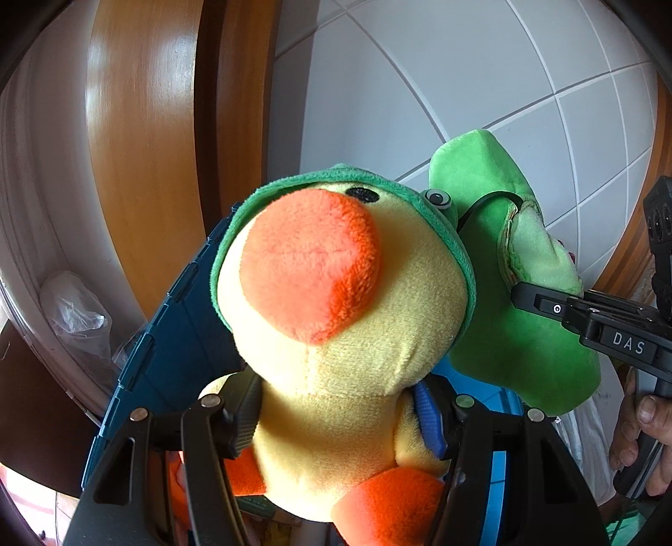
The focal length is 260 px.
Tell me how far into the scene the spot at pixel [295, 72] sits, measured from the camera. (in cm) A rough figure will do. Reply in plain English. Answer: In camera coordinates, the spot at pixel [295, 72] has a depth of 39 cm.
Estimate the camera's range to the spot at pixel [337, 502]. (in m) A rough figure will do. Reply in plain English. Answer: The spot at pixel [337, 502] appears at a camera distance of 0.07 m.
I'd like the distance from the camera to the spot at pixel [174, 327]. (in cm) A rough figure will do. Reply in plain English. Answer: The distance between the lens and the spot at pixel [174, 327] is 24 cm.
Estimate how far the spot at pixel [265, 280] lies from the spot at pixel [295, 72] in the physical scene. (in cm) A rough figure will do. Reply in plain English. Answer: The distance of the spot at pixel [295, 72] from the spot at pixel [265, 280] is about 52 cm.
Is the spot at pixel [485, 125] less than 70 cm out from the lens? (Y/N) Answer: Y.
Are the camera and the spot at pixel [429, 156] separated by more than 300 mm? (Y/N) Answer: Y.
